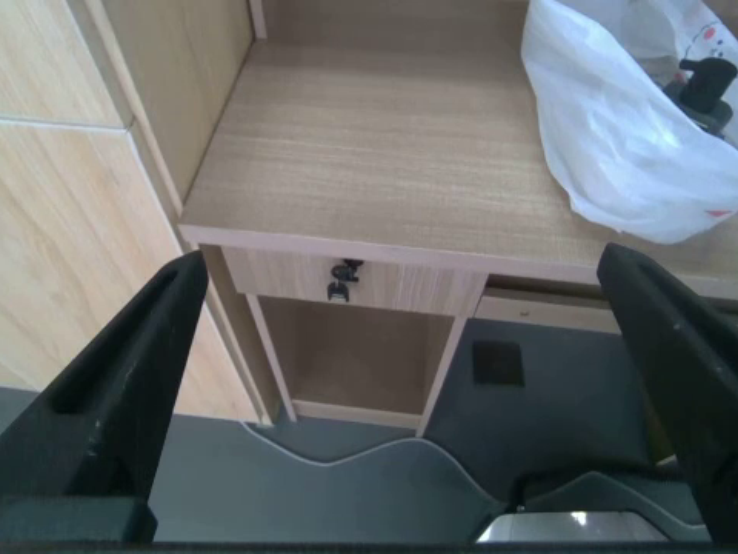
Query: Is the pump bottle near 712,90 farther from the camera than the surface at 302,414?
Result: No
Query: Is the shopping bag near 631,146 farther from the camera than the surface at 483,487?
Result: No
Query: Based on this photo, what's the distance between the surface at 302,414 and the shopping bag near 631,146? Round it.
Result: Approx. 86cm
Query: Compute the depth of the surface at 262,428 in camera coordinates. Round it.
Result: Approx. 110cm
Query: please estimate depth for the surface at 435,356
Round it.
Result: Approx. 84cm
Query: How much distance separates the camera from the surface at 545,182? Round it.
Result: Approx. 55cm
